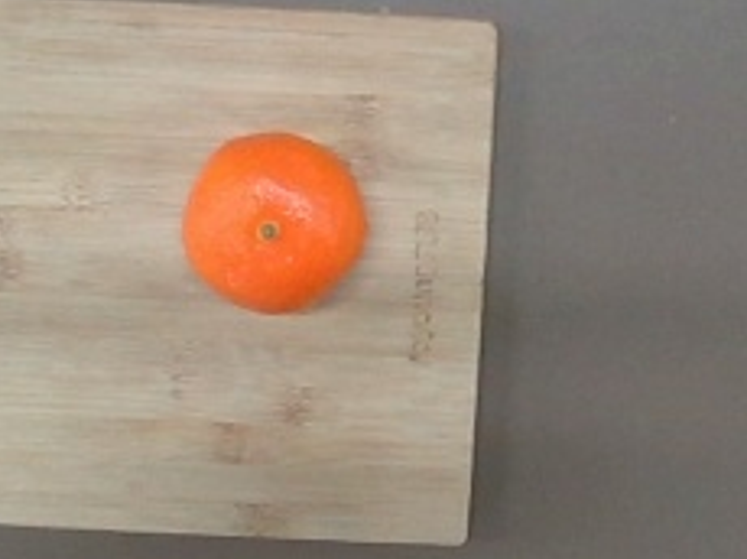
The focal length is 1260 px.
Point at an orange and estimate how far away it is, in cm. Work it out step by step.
Position in the image: (277, 219)
Edge pixels: (183, 222), (365, 222)
Span in pixels = 365 − 183 = 182 px
Actual span ≈ 7.3 cm
Depth = focal length × actual span ÷ span in pixels = 1260 × 7.3 ÷ 182 = 50.5 cm
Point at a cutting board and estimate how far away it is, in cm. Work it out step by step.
Position in the image: (141, 401)
Edge pixels: (103, 526), (131, 4)
Span in pixels = √((131 − 103)² + (526 − 4)²) = 523 px
Actual span ≈ 23.6 cm
Depth = focal length × actual span ÷ span in pixels = 1260 × 23.6 ÷ 523 = 56.9 cm
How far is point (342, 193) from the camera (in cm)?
51.2
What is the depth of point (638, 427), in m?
0.583
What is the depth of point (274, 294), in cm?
50.6
